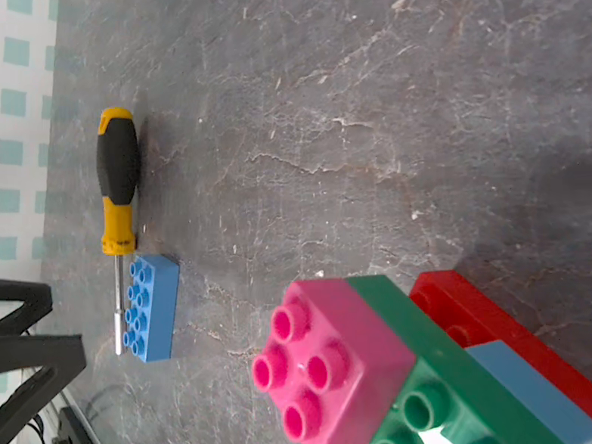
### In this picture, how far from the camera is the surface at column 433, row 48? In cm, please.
Around 19.6 cm

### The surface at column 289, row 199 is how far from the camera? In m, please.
Around 0.258 m

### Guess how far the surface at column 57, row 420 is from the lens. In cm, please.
Around 52.7 cm

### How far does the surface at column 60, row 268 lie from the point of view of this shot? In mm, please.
Around 564 mm

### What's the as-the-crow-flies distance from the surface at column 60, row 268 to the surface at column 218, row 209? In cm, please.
Around 34.6 cm

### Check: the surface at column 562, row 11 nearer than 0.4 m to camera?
Yep

